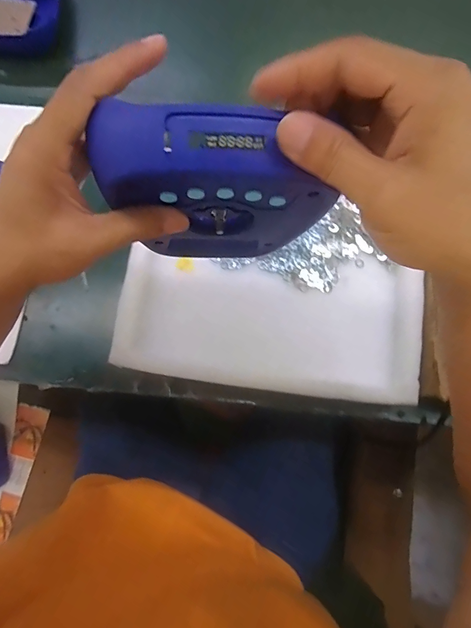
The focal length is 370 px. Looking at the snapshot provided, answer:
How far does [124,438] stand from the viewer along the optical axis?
61.0 centimetres

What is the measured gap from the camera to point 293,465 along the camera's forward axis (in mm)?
581

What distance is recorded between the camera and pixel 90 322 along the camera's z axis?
475mm

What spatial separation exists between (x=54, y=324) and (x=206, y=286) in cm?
19.7

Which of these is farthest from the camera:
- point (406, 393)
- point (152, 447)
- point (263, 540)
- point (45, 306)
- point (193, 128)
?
point (152, 447)

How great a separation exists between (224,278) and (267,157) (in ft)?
0.92

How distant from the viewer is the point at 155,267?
45.7 cm

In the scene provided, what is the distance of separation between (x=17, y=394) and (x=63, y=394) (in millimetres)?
90

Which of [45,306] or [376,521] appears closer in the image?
[45,306]

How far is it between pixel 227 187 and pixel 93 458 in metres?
0.52

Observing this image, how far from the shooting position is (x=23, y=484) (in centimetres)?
80.0

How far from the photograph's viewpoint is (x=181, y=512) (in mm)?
474

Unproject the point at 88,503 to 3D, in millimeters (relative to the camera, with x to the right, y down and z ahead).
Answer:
(-164, 211, 417)

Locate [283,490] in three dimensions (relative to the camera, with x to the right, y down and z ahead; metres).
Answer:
(0.073, 0.270, 0.572)

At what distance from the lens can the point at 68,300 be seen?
1.565 ft

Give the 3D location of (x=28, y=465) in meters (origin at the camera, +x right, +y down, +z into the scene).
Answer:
(-0.447, 0.326, 0.807)

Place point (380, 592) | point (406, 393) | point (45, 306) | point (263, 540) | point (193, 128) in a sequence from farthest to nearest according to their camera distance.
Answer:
point (380, 592), point (263, 540), point (45, 306), point (406, 393), point (193, 128)

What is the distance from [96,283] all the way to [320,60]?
0.38 m

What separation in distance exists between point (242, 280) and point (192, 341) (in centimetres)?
10.4

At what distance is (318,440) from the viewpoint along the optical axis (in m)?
0.58

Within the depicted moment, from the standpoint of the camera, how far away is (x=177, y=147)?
20.5 centimetres

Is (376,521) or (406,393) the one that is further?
(376,521)
